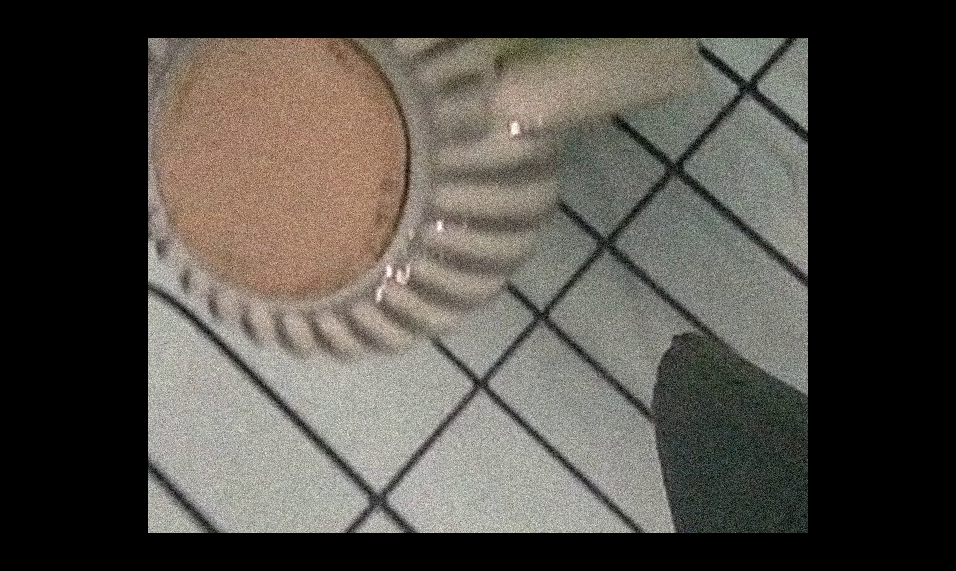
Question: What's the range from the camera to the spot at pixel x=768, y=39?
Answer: 274 mm.

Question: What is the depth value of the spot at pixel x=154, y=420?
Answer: 367 mm.

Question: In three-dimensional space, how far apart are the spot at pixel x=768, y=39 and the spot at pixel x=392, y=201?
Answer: 112 mm.

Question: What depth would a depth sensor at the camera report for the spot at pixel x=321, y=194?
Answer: 221 mm.

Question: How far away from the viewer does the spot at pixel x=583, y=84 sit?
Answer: 223 mm.

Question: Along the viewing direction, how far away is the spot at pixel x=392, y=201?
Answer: 219 mm.

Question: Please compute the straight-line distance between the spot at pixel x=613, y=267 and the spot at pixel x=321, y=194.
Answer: 103 mm.

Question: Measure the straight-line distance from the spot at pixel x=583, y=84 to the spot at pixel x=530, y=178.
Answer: 22 mm.

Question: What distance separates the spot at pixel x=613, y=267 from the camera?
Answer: 297 mm.

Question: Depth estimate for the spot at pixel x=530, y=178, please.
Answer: 231 mm.

